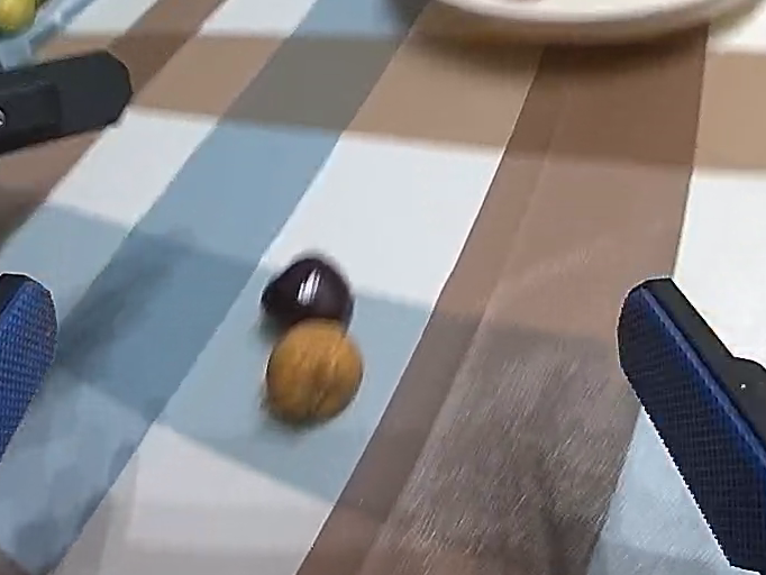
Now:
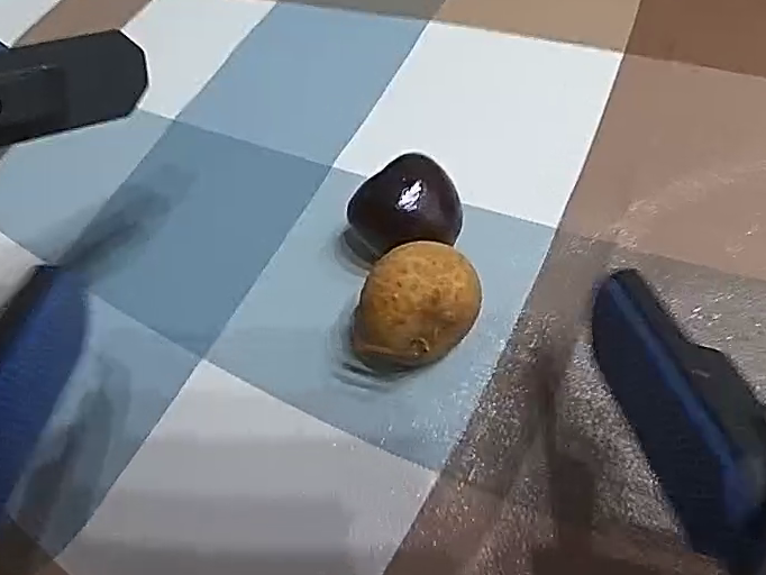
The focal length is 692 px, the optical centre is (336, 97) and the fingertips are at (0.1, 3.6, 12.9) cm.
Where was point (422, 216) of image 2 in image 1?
[317, 305]
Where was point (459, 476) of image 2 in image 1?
[351, 506]
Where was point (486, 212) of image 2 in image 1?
[374, 299]
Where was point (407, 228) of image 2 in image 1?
[305, 315]
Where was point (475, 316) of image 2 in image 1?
[358, 383]
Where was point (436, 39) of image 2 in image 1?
[347, 150]
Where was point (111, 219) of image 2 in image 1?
[82, 317]
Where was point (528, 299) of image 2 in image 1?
[407, 368]
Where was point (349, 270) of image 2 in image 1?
[265, 347]
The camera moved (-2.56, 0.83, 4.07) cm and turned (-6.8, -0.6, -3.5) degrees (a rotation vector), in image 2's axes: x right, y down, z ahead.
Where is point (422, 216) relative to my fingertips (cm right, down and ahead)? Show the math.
Match in image 1: (317, 305)
Lens distortion: small
Without the rotation = (317, 305) rotated by (6.8, 0.6, 3.5) degrees = (315, 217)
Shift in x = 315 − 422 = -107 px
Pixels from centre = 315 − 336 = -21 px
Depth = (focal length × move right − pixels from centre × move ahead) ÷ shift = (692 × (-2.56) − (-21) × 4.07) ÷ (-107) = (-1771.52 − (-85.47)) ÷ (-107) = -1686.05 ÷ (-107) = 15.8 cm
Right of the camera = (x − centre x) × depth ÷ focal length = (422 − 336) × 15.8 ÷ 692 = 2.0 cm
Down from the camera = (y − centre y) × depth ÷ focal length = (216 − 97) × 15.8 ÷ 692 = 2.7 cm
From the fingertips = (right, down, depth) − fingertips = (2.0, 2.7, 15.8) − (0.1, 3.6, 12.9) = (1.9, -0.9, 2.9) cm
If I closed now, would that point be between the fingertips? no
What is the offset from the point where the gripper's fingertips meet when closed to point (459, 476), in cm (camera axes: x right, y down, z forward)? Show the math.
Match in image 1: (351, 506)
Lens distortion: too large to triangulate
Estimated depth ≈ 12.4 cm
Right of the camera ≈ 2.5 cm
Down from the camera ≈ 7.7 cm
From the fingertips = (right, down, depth) − fingertips = (2.5, 7.7, 12.4) − (0.1, 3.6, 12.9) = (2.4, 4.1, -0.5) cm
If I closed now, would that point be between the fingertips? no
